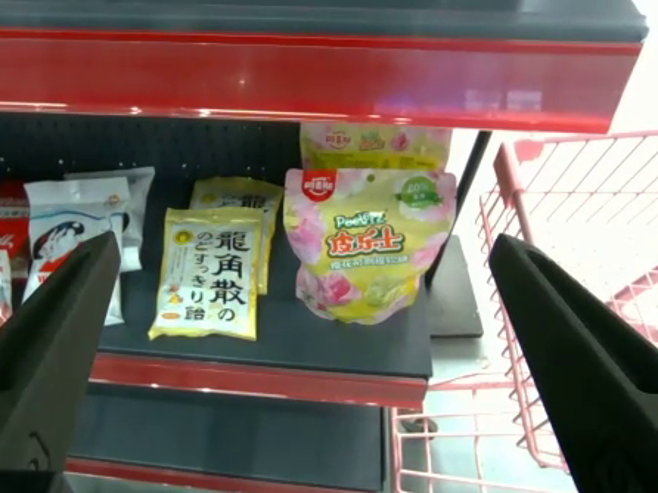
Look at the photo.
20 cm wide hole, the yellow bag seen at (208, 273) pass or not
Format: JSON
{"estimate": true}
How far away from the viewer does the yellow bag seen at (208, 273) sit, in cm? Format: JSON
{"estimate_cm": 62.4}
